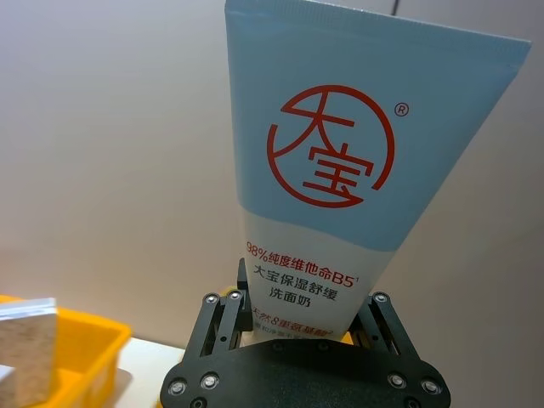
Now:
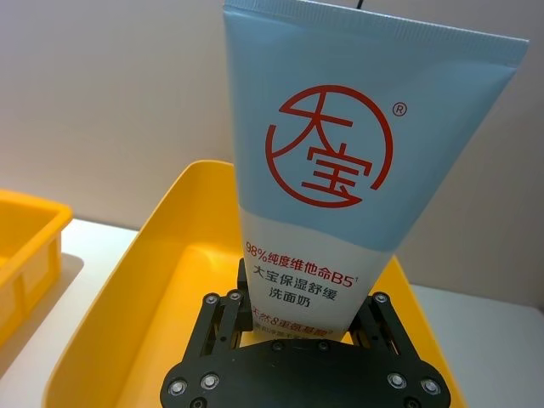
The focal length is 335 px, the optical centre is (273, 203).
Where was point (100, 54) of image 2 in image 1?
[163, 208]
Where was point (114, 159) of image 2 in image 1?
[164, 285]
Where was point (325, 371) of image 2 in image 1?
on the gripper
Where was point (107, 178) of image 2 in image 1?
[157, 300]
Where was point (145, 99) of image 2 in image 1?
[193, 238]
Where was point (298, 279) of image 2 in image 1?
moved
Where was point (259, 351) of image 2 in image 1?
on the gripper
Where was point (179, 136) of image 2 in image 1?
[217, 266]
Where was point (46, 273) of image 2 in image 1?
[105, 386]
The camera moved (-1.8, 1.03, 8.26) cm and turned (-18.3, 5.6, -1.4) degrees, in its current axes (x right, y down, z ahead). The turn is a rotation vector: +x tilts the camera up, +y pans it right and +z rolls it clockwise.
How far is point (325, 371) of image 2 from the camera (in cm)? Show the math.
Same point in image 1: it moves with the camera, so can't triangulate
Depth by eye ≈ 11.1 cm
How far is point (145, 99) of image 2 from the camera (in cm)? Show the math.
Same point in image 1: (193, 238)
Lens distortion: small
Corrected for the turn = (193, 238) rotated by (18.3, -5.6, 1.4) degrees = (156, 127)
Shift in y = 127 - 99 = 28 px
Pixels from centre = 127 - 203 = -76 px
Depth = (focal length * move down - pixels from centre * move ahead) / shift = (335 * 1.03 - (-76) * 8.26) / 28 = (345.05 - (-627.76)) / 28 = 972.81 / 28 = 34.7 cm
